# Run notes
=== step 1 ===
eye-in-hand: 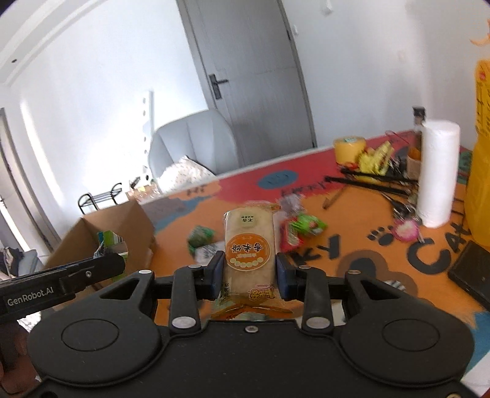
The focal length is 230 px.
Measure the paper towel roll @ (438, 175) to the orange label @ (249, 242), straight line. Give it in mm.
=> 268 mm
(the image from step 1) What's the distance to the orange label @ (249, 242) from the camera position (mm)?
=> 132 mm
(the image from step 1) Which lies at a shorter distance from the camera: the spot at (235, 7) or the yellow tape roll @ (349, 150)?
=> The yellow tape roll @ (349, 150)
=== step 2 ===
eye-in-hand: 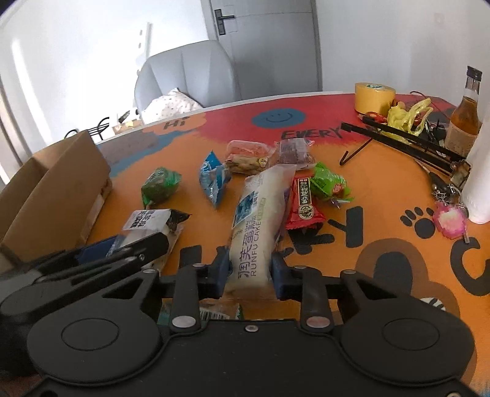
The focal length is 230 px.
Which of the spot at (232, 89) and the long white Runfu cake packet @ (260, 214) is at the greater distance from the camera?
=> The spot at (232, 89)
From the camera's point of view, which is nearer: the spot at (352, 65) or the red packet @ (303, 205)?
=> The red packet @ (303, 205)
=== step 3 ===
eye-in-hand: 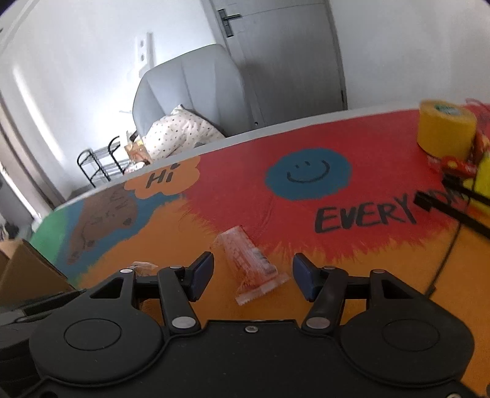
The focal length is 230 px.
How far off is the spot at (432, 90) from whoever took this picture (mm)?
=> 567 mm
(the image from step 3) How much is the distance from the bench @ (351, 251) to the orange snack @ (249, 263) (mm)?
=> 80 mm
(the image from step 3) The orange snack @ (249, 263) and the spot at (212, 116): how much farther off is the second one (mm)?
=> 698 mm
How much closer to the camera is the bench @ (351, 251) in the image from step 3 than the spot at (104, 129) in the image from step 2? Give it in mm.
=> 1442 mm
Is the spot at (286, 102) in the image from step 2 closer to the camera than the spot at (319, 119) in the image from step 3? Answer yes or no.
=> No
